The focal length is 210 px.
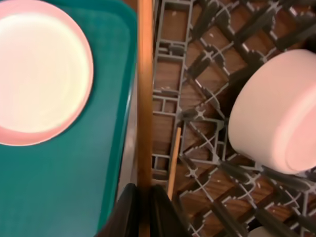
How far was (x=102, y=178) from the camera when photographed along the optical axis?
0.898 ft

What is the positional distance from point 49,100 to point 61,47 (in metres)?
0.072

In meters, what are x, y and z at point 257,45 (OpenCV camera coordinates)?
(0.126, -0.092, 0.278)

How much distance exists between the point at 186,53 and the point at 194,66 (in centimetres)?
3.0

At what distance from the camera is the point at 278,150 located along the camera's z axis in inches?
7.04

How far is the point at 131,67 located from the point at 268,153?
18.2cm

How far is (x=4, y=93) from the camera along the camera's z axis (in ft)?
0.884

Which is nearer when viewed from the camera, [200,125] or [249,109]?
[249,109]

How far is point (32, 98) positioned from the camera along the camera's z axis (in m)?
0.271

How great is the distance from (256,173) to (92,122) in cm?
21.5

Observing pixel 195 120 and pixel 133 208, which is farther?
pixel 195 120

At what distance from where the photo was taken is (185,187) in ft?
0.888

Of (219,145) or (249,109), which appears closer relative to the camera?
(249,109)

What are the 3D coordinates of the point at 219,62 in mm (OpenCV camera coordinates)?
(74, -68, 264)

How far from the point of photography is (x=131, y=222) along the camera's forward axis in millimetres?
68

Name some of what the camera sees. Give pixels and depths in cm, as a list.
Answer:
- teal tray (34, 191): 27.0 cm
- chopstick (144, 79): 8.3 cm
- dish rack (211, 86): 27.8 cm

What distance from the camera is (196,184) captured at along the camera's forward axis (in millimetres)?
267

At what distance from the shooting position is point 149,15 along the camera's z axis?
8.2cm
